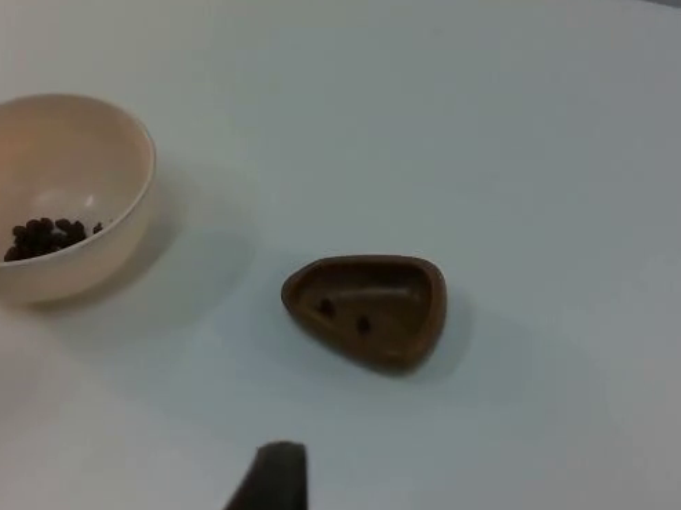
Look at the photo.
[request] Can you tell how far the bowl at (x=29, y=172) is from the camera? Report lengths in cm. Format: JSON
[reply] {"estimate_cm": 54.6}
[request] Can you tell how far the cup at (x=367, y=306) is from the camera? Report lengths in cm. Format: JSON
[reply] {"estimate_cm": 48.5}
[request] Can you tell how far point (x=110, y=346) is from the camera? Report lengths in cm. Format: JSON
[reply] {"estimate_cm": 48.0}
[request] Can you tell how far point (x=160, y=6) is from the camera? Report lengths in cm. Format: JSON
[reply] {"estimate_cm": 72.6}
[request] Can you tell how far point (x=495, y=126) is from the camera? Report lengths in cm. Format: JSON
[reply] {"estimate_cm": 60.4}
[request] Can you tell how far point (x=221, y=217) is from the camera? Report lengths in cm. Format: JSON
[reply] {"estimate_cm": 54.9}
[request] Please tell me the depth of point (x=206, y=201) as seen from the camera. Report lengths in cm. Format: JSON
[reply] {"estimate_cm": 56.0}
[request] Measure the straight-line distance from point (x=221, y=217) to point (x=160, y=6). Report lengths in cm. Format: JSON
[reply] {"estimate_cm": 26.9}
